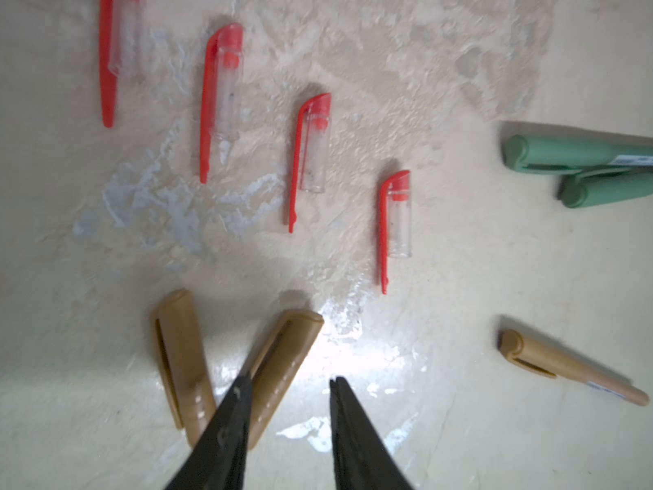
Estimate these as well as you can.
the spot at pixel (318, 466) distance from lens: 0.138 m
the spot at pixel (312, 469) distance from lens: 0.137 m
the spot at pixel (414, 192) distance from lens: 0.135 m
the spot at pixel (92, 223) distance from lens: 0.087 m
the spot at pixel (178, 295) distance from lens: 0.094 m
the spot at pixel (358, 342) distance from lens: 0.136 m
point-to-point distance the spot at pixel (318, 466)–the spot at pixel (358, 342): 0.061 m
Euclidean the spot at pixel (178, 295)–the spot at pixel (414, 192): 0.111 m
